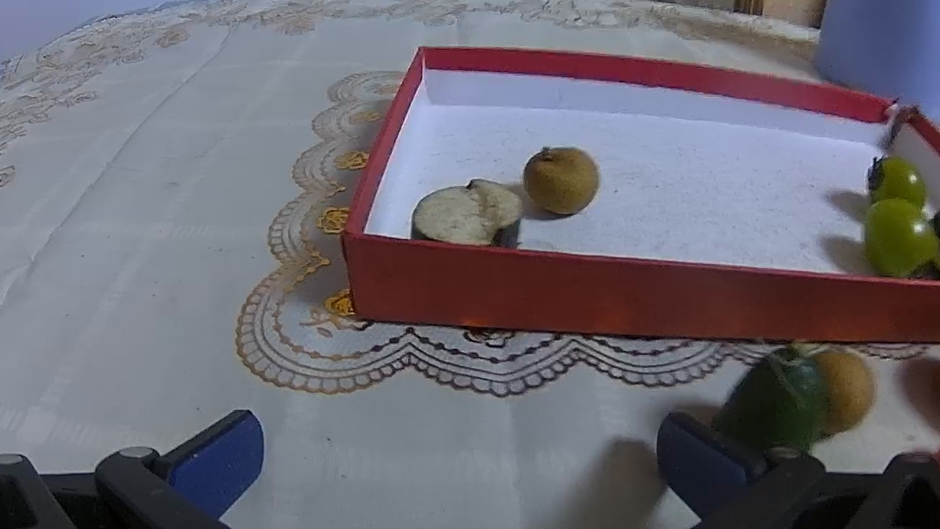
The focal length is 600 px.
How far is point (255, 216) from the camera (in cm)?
23.8
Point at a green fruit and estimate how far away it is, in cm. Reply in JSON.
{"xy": [775, 411], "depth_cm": 13.1}
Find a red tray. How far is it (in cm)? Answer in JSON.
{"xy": [703, 299], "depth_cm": 17.1}
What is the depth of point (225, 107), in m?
0.34
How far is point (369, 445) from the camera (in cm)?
15.2
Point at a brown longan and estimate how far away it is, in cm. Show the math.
Pixel: (560, 180)
Opposite edges: (522, 182), (600, 182)
Apparent span = 600 - 522 = 78 px
Actual span ≈ 3.0 cm
Depth = focal length × actual span / apparent span = 600 × 3.0 / 78 = 23.1 cm
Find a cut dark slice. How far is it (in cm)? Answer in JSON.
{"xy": [468, 220], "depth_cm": 17.7}
